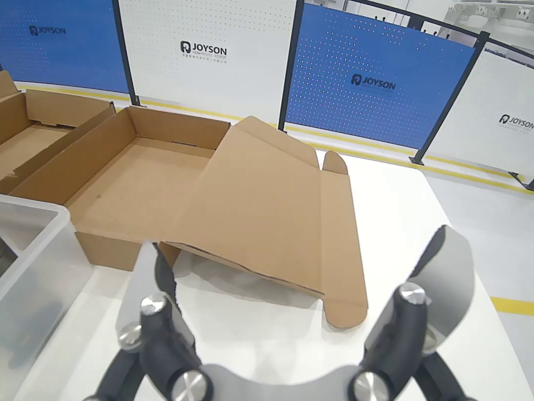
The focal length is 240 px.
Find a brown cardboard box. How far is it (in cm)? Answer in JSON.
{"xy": [256, 205], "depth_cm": 35.1}
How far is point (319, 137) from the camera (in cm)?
244.3
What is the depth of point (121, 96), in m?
2.303
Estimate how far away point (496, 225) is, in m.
1.871
